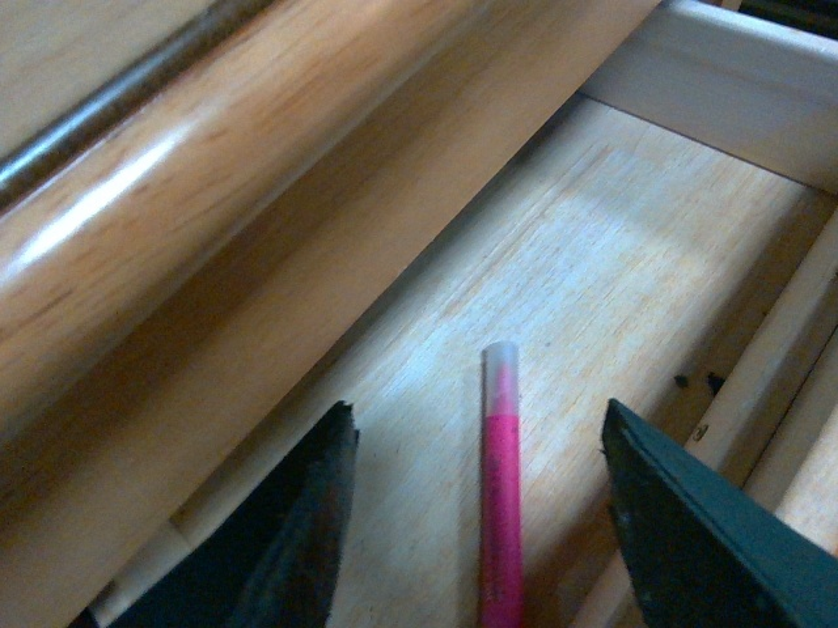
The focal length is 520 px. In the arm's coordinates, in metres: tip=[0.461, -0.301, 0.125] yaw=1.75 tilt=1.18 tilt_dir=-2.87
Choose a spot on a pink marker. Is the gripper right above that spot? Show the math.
Pink marker: pixel (500, 497)
Spot straight below the gripper: (511, 564)
Error right in the image: about -0.002 m
Error up in the image: about 0.026 m
Image right, in the arm's axes = (cos(yaw), sin(yaw)) = (cos(1.75), sin(1.75)) = (-0.178, 0.984)
Image up, in the arm's axes = (-sin(yaw), cos(yaw)) = (-0.984, -0.178)
Move = error right * image right + error up * image up = -0.002 * (-0.178, 0.984) + 0.026 * (-0.984, -0.178) = (-0.025, -0.007) m
Goal = tip + move = (0.461, -0.301) + (-0.025, -0.007) = (0.436, -0.308) m
Distance to move = sqrt((-0.025)^2 + (-0.007)^2) = 0.026 m
Lined up (within 0.02 m)? 0.026 >= 0.02, so no
